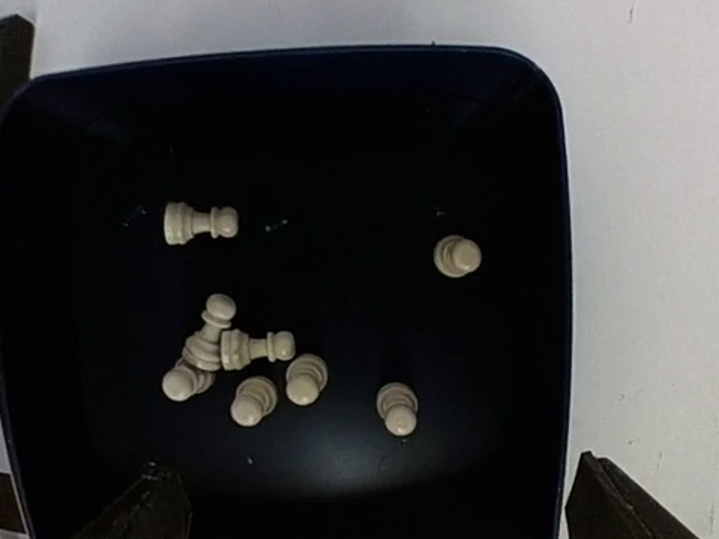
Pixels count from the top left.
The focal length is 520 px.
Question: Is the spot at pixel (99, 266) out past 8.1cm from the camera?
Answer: Yep

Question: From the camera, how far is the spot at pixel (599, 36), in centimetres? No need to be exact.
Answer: It's roughly 20cm from the lens.

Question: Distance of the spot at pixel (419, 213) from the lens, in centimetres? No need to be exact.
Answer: About 20cm.

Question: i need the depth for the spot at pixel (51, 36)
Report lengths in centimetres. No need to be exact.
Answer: Depth: 19cm.

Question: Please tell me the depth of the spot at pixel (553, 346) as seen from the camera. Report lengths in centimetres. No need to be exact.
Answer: Close to 15cm.

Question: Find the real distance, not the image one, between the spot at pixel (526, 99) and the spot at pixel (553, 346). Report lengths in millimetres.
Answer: The distance is about 79mm.

